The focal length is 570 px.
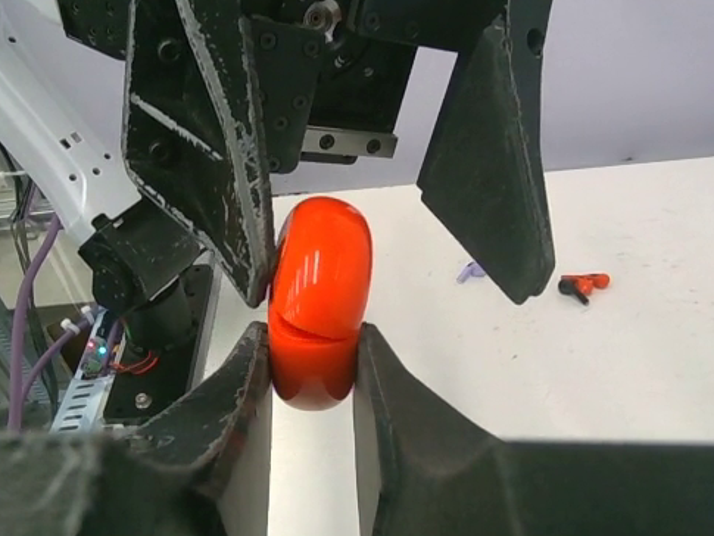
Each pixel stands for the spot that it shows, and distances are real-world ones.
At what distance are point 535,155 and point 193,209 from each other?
0.102m

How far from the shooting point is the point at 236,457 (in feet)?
0.241

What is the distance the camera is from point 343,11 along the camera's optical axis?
194 millimetres

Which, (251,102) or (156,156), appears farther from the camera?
(156,156)

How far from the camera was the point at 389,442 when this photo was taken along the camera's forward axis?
0.265 feet

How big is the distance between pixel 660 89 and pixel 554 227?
0.275m

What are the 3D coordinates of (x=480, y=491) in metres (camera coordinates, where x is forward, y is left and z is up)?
(0.044, -0.009, -0.017)

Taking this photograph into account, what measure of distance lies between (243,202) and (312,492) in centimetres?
33.2

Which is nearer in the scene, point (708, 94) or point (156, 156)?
point (156, 156)

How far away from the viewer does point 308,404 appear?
12.7 centimetres

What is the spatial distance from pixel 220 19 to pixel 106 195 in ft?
1.104

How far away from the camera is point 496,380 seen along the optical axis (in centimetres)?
47.9

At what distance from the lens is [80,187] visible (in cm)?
42.1

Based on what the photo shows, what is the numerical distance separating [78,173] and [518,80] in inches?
14.05

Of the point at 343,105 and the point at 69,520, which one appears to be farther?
the point at 343,105

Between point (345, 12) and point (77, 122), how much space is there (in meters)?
0.321

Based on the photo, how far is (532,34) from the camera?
0.615 feet

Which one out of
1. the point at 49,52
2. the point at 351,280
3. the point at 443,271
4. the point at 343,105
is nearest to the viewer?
the point at 351,280

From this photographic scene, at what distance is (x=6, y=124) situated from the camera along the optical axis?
0.409m

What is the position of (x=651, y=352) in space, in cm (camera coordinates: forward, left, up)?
(49.2, -24.6, -7.1)

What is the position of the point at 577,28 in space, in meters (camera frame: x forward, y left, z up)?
(0.690, -0.261, 0.283)

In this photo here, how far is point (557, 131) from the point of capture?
77.8cm

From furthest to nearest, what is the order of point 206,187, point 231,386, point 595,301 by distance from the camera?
point 595,301 > point 206,187 > point 231,386
